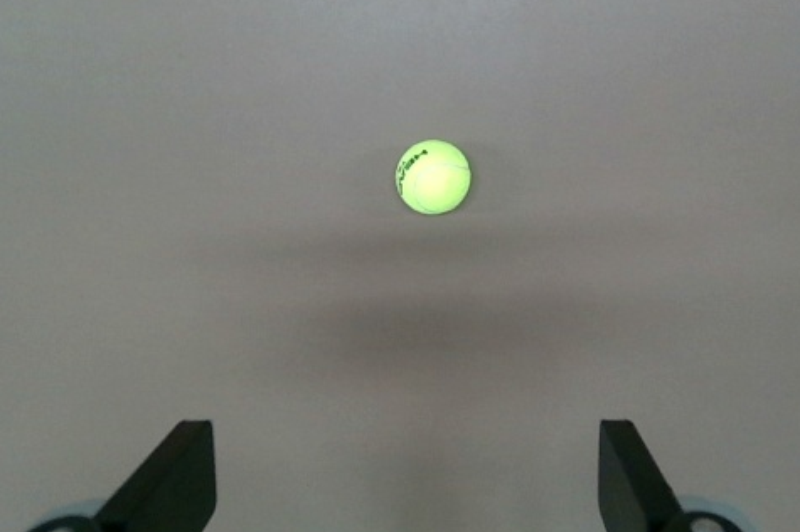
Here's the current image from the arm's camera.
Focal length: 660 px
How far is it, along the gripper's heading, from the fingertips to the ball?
Around 394 mm.
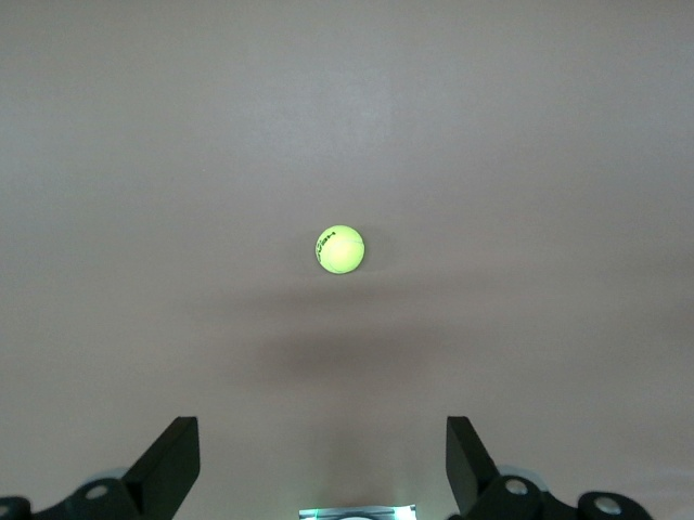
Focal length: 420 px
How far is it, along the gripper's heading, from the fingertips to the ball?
Around 393 mm.
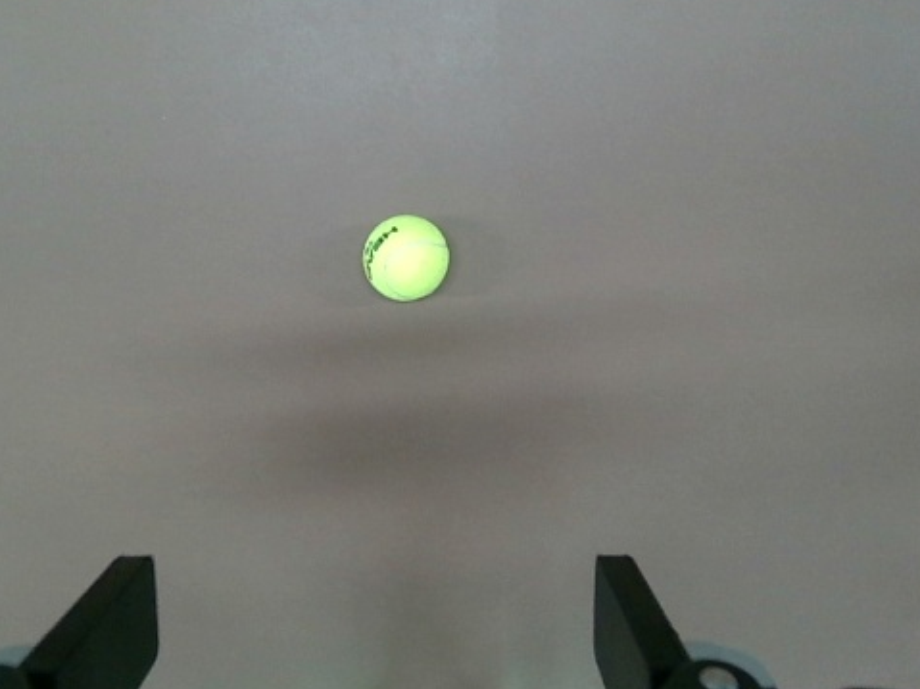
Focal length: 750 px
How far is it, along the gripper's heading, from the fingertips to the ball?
Around 391 mm.
